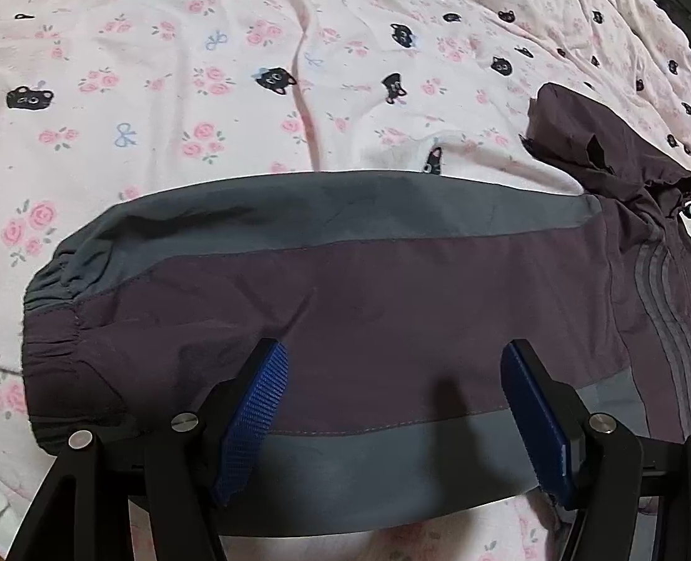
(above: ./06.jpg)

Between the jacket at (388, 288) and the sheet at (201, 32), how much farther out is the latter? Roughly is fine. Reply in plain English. The depth offset of the sheet at (201, 32) relative to the jacket at (388, 288) is 6 centimeters.
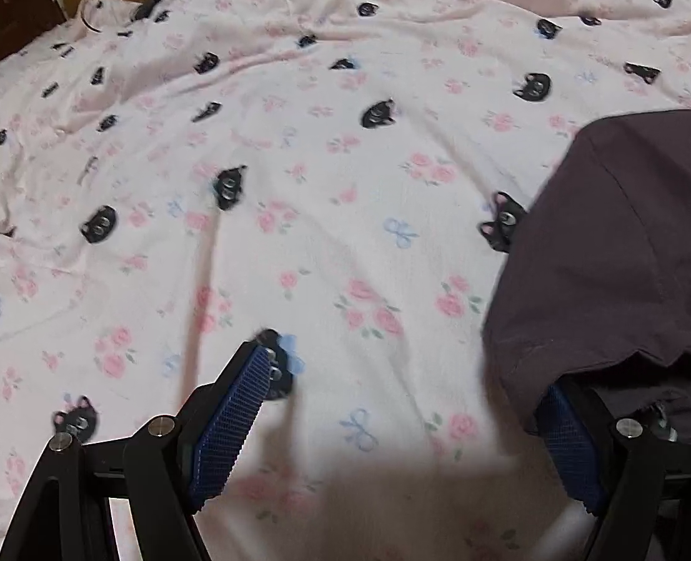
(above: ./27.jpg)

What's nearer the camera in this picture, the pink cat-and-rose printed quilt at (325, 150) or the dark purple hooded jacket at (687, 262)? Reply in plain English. The pink cat-and-rose printed quilt at (325, 150) and the dark purple hooded jacket at (687, 262) differ in depth, and the closer of them is the dark purple hooded jacket.
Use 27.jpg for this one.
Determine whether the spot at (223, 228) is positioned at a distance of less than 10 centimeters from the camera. no
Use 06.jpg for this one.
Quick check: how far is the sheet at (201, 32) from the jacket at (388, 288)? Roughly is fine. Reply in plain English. The direct distance between the sheet at (201, 32) and the jacket at (388, 288) works out to 22 centimeters.
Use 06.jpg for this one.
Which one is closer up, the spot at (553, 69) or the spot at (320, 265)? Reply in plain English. Looking at the spot at (553, 69) and the spot at (320, 265), the camera sits closer to the spot at (320, 265).
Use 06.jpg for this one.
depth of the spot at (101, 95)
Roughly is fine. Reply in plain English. The spot at (101, 95) has a depth from the camera of 16 centimeters.
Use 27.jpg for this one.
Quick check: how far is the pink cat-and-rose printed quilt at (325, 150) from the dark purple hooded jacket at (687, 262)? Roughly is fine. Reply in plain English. The distance of the pink cat-and-rose printed quilt at (325, 150) from the dark purple hooded jacket at (687, 262) is about 21 centimeters.
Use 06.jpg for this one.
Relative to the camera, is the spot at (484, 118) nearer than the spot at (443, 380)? no
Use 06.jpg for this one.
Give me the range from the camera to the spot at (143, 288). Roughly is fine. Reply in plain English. The spot at (143, 288) appears at a camera distance of 13 centimeters.
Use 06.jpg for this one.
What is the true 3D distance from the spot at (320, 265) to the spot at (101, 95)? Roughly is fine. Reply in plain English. The segment joining the spot at (320, 265) and the spot at (101, 95) has a length of 16 centimeters.
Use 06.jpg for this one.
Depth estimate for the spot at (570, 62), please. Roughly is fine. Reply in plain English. From where the picture was taken, the spot at (570, 62) is about 53 centimeters away.
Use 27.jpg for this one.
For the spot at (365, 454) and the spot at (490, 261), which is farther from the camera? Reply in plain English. Comparing how far the spot at (365, 454) and the spot at (490, 261) are from the camera, the farther is the spot at (490, 261).
